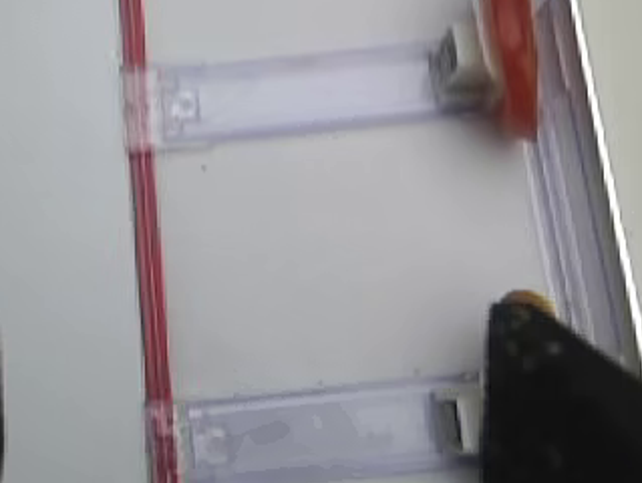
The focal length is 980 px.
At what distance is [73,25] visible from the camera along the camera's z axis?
41.9cm

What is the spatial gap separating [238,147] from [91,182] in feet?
0.21

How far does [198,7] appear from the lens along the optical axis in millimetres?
422

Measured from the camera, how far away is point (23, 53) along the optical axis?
41.6 centimetres

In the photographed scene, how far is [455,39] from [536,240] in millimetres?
91

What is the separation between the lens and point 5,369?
397 mm

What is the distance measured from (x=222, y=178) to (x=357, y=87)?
70 mm

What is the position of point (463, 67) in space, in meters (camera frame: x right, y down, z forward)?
(0.055, -0.067, 0.379)

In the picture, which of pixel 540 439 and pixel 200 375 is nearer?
pixel 540 439

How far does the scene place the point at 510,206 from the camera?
41.5 centimetres

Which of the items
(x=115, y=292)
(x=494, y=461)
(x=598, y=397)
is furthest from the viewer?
(x=115, y=292)

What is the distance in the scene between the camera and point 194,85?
0.42m

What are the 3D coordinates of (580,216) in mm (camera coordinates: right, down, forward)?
(105, -11, 414)

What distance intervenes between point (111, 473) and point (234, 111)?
0.15 metres

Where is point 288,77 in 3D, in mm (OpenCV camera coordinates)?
(-14, -70, 419)

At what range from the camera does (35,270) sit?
1.323ft

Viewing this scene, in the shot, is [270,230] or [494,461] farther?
[270,230]

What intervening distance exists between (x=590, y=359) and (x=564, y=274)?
1.031 ft

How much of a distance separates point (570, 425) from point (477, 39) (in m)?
0.30

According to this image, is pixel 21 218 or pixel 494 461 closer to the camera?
pixel 494 461

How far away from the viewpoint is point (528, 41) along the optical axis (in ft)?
1.18

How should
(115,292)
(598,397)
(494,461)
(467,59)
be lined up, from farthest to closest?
1. (115,292)
2. (467,59)
3. (494,461)
4. (598,397)

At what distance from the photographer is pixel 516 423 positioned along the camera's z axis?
11.1 centimetres
